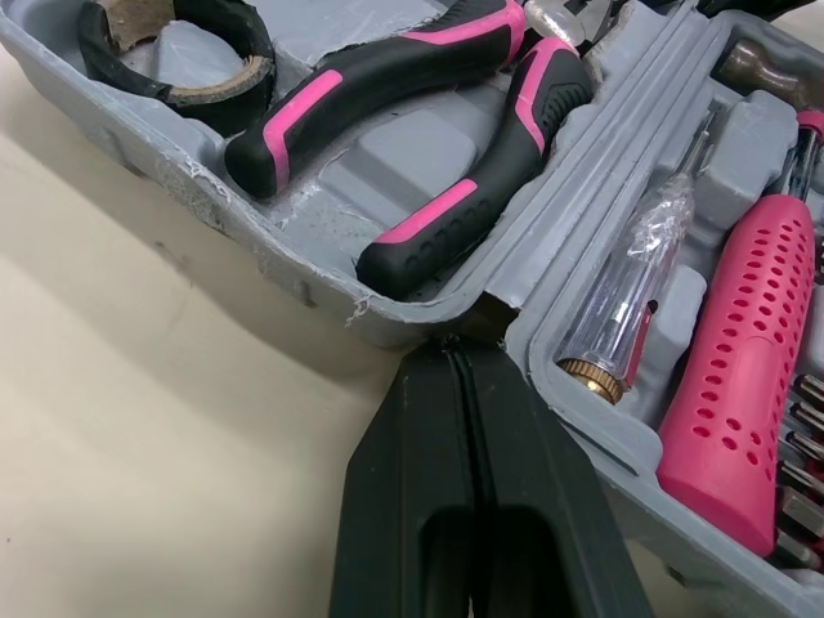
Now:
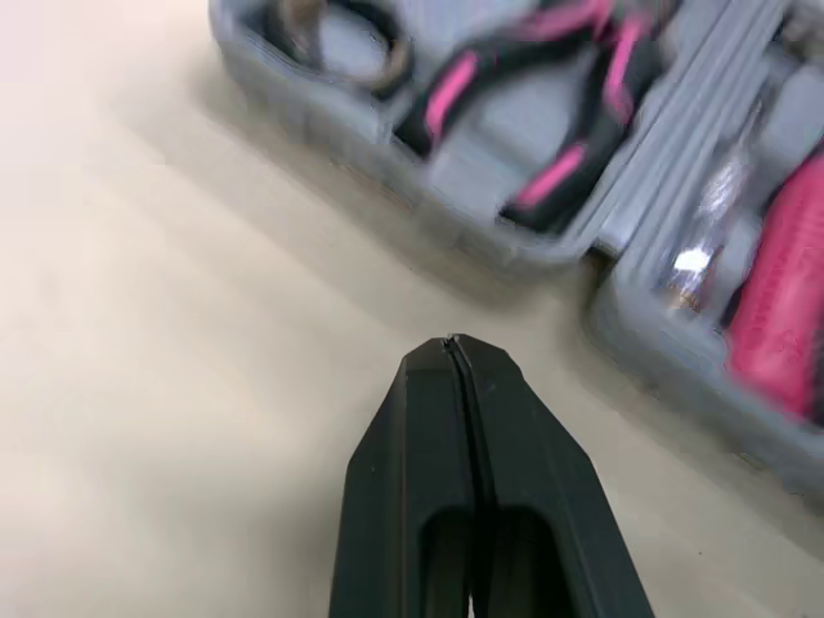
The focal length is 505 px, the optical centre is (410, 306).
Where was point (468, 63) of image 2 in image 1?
[330, 76]
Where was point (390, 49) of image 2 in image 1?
[245, 59]
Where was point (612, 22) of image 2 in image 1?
[530, 35]
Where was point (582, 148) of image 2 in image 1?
[476, 179]
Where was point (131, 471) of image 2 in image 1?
out of view
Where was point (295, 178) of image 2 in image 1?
[111, 216]
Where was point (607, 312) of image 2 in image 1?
hidden
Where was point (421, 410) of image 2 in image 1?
on the gripper
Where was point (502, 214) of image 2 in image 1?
[364, 263]
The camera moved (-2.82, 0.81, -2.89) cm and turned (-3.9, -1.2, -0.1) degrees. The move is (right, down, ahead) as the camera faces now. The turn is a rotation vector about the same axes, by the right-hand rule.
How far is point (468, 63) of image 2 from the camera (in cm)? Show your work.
Same point in image 1: (330, 76)
Lens distortion: small
Corrected for the turn = (330, 76) rotated by (3.9, 1.2, 0.1) degrees = (339, 34)
Disparity in x = 339 − 468 = -129 px
Pixels from centre = 339 − 410 = -71 px
Depth = (focal length × move right − pixels from centre × move ahead) ÷ disparity = (505 × (-2.82) − (-71) × (-2.89)) ÷ (-129) = (-1424.1 − 205.19) ÷ (-129) = -1629.29 ÷ (-129) = 12.6 cm
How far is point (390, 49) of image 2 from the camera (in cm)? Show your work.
Same point in image 1: (245, 59)
Lens distortion: small
Corrected for the turn = (245, 59) rotated by (3.9, 1.2, 0.1) degrees = (251, 16)
Disparity in x = 251 − 390 = -139 px
Pixels from centre = 251 − 410 = -159 px
Depth = (focal length × move right − pixels from centre × move ahead) ÷ disparity = (505 × (-2.82) − (-159) × (-2.89)) ÷ (-139) = (-1424.1 − 459.51) ÷ (-139) = -1883.61 ÷ (-139) = 13.6 cm
